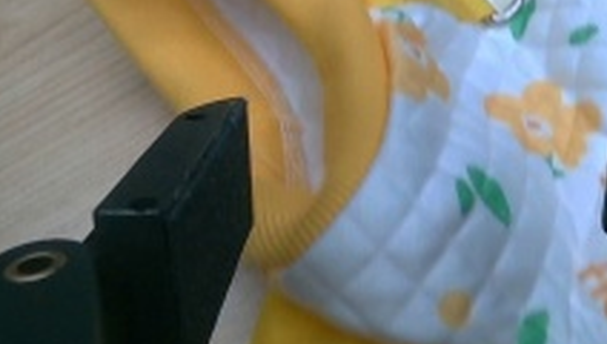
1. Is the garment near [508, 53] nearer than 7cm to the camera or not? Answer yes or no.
No.
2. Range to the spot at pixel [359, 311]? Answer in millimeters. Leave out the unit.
117
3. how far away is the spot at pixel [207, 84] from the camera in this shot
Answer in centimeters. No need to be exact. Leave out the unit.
16
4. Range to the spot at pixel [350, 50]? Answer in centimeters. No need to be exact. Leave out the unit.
14
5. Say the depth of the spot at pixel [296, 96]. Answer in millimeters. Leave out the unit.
170
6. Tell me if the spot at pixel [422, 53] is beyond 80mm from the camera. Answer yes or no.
Yes.
